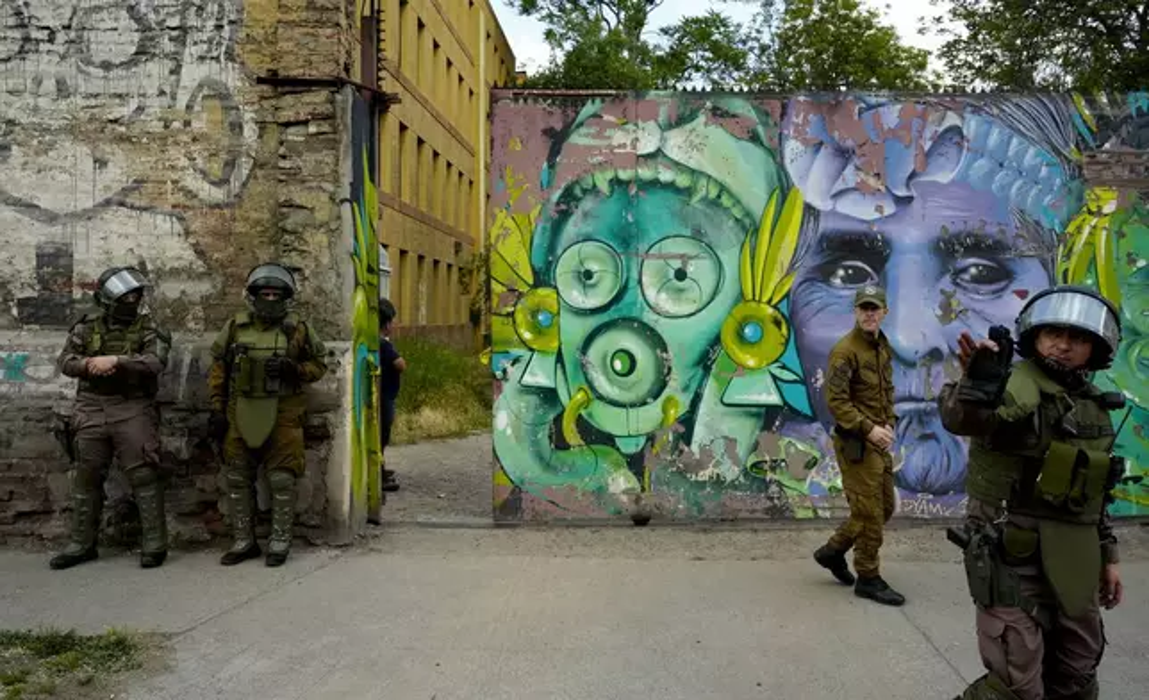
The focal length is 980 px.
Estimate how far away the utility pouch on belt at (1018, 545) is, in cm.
336.7
